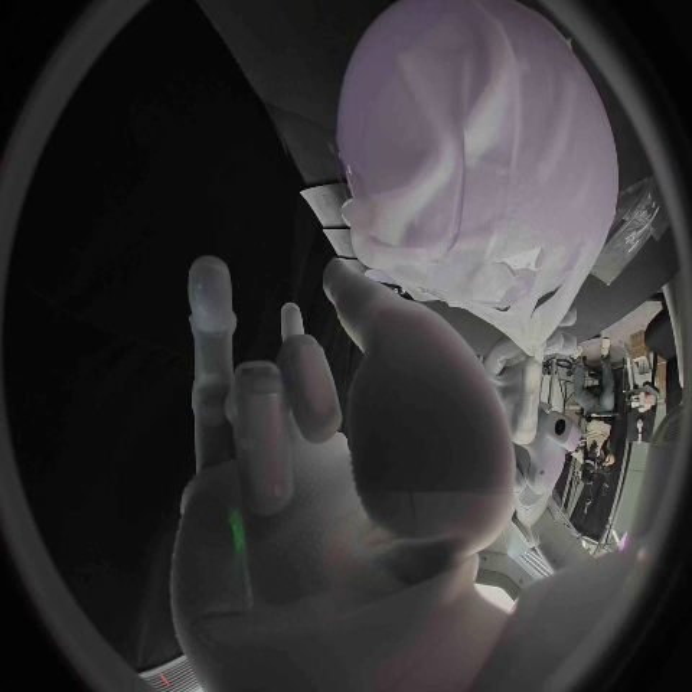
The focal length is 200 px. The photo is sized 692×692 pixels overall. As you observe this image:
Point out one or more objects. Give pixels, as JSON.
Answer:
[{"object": "mask", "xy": [433, 173]}]

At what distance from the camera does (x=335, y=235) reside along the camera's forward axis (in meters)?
0.339

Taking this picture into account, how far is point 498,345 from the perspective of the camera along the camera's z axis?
439 mm

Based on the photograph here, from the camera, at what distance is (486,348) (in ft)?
1.586
